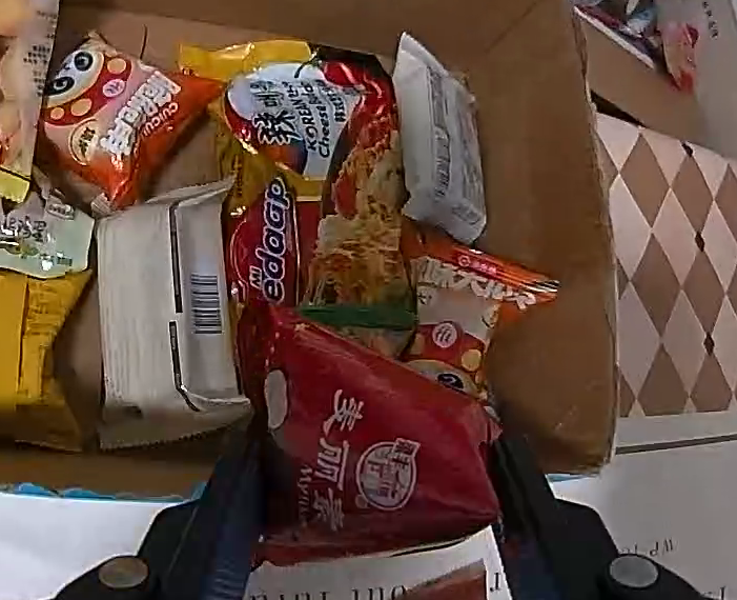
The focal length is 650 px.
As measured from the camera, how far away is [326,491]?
0.106m

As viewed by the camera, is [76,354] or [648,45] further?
[648,45]

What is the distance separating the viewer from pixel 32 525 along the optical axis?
25.5cm

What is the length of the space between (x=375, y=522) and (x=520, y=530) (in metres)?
0.024

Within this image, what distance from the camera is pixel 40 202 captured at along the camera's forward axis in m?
0.248

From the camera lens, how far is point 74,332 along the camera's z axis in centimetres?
26.9

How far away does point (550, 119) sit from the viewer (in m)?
0.306

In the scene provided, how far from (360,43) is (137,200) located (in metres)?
0.162

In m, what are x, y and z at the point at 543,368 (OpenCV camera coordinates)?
(0.082, 0.033, 0.297)

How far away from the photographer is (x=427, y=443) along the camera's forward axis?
10.3 cm

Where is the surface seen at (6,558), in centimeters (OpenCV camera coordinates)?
(-16.6, 12.0, 24.7)

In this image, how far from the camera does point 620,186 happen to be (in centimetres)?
43.0

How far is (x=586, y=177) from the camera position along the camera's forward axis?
28.4cm

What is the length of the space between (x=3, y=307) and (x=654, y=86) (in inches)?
35.41

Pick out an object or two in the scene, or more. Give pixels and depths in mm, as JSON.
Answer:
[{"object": "red snack packet", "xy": [369, 450], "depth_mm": 106}]

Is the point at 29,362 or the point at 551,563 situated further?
the point at 29,362

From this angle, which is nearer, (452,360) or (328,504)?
(328,504)

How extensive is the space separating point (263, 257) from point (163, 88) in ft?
0.285
